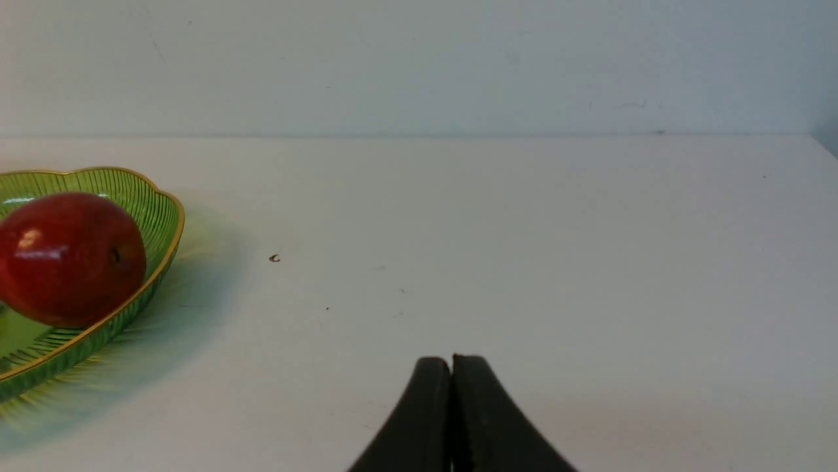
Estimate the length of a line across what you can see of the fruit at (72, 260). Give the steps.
Real size: about 7.7 cm
Endpoints: (72, 192), (72, 327)
Apparent size = 327 - 192 = 135 px
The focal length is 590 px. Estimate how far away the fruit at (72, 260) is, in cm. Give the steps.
Distance from the camera = focal length * real size / apparent size = 590 * 7.7 / 135 = 33.7 cm
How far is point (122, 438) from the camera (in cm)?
29.2
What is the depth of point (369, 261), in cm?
40.7
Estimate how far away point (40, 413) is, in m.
0.306
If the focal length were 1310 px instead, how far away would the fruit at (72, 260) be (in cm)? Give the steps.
Distance from the camera = focal length * real size / apparent size = 1310 * 7.7 / 135 = 74.7 cm
